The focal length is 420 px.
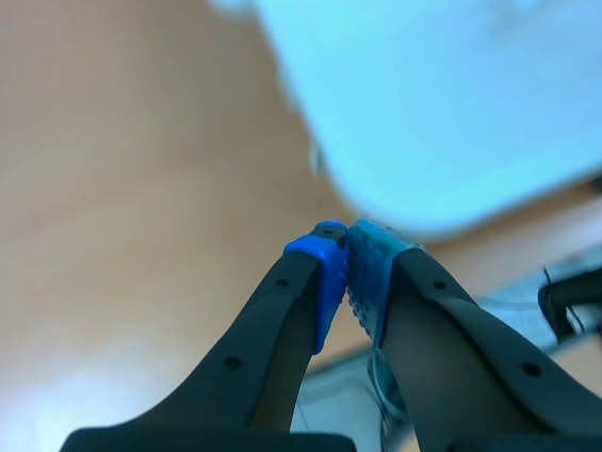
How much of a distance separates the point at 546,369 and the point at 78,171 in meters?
0.560

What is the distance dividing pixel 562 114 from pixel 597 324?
27.1cm

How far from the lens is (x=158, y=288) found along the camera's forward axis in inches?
18.63

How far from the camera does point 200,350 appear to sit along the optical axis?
0.449 metres

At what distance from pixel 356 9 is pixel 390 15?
2.2 centimetres

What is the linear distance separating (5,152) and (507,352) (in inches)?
25.01

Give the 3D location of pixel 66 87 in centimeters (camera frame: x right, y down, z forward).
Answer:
(-30.9, -18.2, 55.5)

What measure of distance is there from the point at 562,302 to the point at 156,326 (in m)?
0.431

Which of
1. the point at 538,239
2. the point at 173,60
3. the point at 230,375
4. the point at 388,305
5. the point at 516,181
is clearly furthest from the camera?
the point at 173,60

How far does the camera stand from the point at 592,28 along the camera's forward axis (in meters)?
0.244

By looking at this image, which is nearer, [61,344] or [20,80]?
[61,344]

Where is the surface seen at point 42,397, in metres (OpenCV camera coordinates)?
(-0.277, 0.184, 0.451)

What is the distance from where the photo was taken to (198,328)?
45.5 cm

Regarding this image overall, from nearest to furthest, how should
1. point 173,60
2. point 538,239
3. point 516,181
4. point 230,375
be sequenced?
point 230,375, point 516,181, point 538,239, point 173,60

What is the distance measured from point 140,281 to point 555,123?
16.75 inches

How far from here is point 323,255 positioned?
0.359 feet

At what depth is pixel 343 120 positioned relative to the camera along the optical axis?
0.245 m

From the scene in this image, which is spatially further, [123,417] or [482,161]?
[123,417]

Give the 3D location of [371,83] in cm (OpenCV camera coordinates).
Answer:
(4.2, -8.6, 25.1)

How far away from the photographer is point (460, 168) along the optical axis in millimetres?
230

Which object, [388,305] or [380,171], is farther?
[380,171]

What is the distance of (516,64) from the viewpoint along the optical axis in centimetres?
24.4

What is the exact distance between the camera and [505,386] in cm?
6.3
